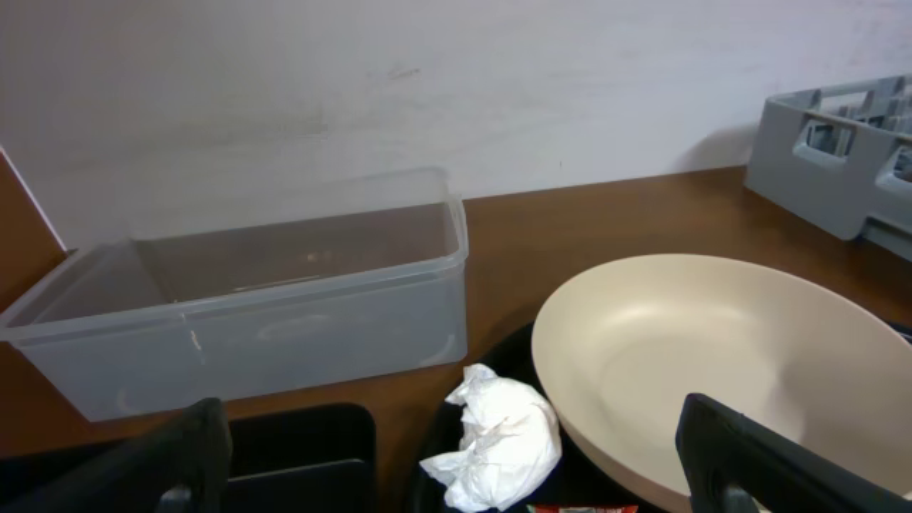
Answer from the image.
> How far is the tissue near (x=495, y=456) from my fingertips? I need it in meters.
0.16 meters
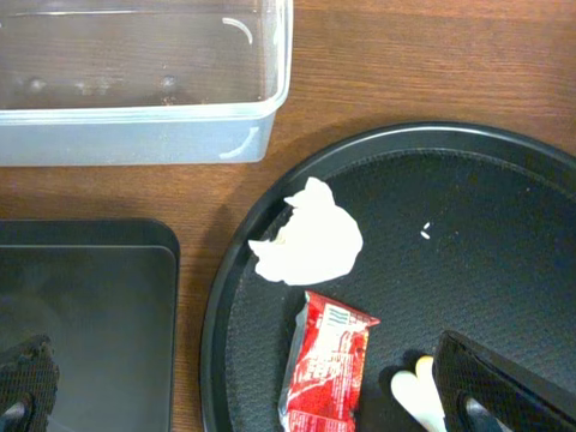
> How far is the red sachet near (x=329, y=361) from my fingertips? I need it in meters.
0.19 meters
